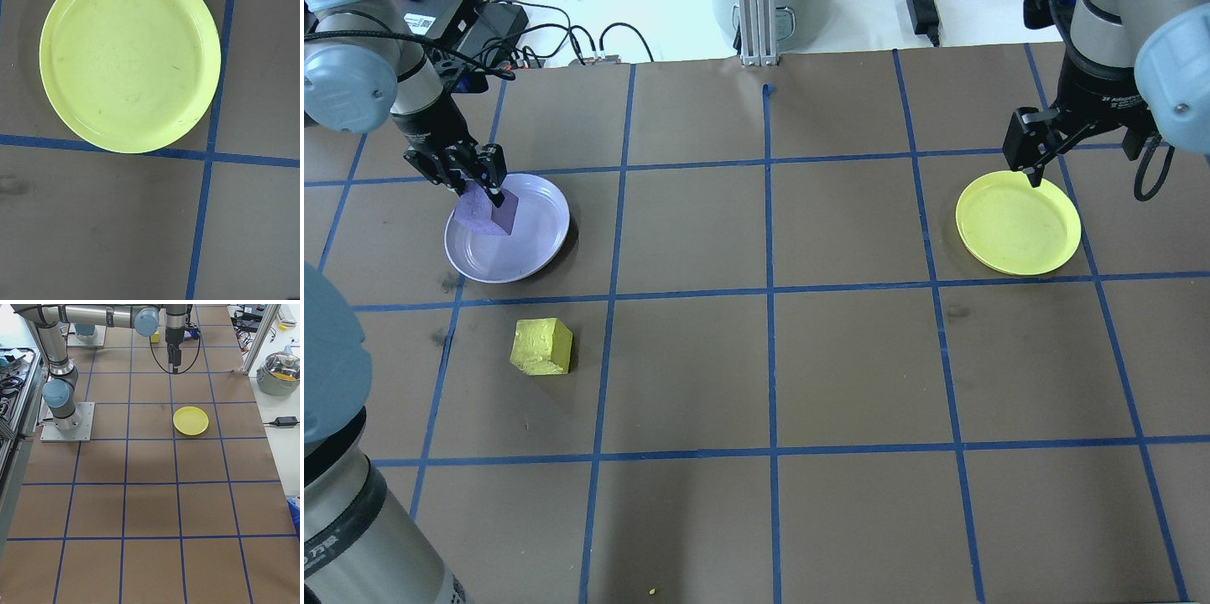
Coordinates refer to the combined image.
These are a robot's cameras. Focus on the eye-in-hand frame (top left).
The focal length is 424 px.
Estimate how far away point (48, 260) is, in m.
0.44
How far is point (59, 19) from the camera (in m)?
0.41
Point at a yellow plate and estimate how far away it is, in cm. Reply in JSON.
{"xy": [130, 55], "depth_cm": 43.0}
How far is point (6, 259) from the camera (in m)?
0.43
